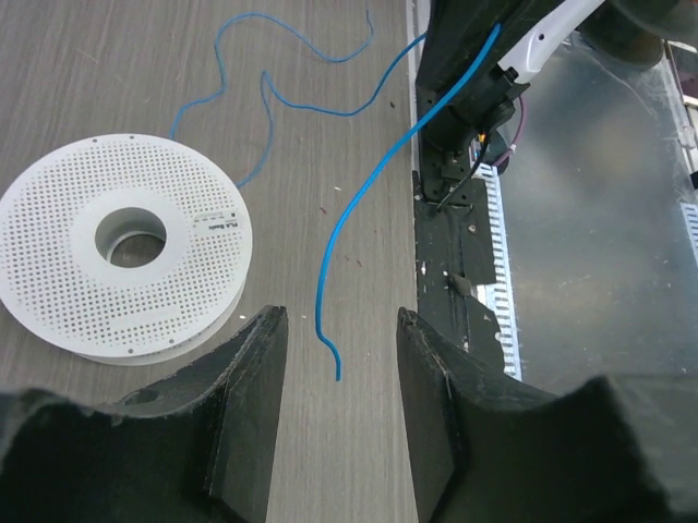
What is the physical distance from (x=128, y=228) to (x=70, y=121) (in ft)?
0.474

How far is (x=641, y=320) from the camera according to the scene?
1.884 feet

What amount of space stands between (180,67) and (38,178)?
0.741ft

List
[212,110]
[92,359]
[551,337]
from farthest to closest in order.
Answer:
[551,337], [212,110], [92,359]

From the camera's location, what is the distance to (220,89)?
0.502 m

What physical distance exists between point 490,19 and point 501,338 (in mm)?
416

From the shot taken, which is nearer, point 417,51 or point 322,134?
point 322,134

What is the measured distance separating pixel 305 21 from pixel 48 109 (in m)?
0.334

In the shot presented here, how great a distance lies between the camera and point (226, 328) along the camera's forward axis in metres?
0.415

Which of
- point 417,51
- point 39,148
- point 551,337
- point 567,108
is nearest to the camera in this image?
point 39,148

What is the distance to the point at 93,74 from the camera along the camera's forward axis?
0.462 metres

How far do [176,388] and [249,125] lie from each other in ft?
1.528

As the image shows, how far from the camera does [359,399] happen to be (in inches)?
17.00

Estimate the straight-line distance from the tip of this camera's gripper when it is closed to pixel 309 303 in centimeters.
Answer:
30.3

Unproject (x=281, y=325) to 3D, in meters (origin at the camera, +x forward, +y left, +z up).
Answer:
(0.129, 0.020, -0.018)

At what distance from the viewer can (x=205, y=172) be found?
1.282ft

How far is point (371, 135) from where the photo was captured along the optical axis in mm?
545

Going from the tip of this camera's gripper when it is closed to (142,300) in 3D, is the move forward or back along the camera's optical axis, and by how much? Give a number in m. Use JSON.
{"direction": "forward", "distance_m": 0.195}

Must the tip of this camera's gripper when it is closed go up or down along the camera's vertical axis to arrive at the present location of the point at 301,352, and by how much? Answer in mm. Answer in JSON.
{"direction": "down", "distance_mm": 71}

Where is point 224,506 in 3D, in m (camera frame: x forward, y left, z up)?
(0.074, 0.022, -0.042)

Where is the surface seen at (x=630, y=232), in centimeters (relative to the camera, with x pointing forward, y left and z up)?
(62.4, -41.4, 4.6)

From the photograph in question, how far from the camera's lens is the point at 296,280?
453 mm

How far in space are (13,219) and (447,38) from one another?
351 millimetres

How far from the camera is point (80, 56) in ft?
1.522

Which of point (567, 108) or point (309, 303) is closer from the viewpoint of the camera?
point (309, 303)

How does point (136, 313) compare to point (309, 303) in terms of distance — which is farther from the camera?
point (309, 303)

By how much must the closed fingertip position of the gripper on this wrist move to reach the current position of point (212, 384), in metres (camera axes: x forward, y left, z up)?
(-0.068, 0.023, -0.005)
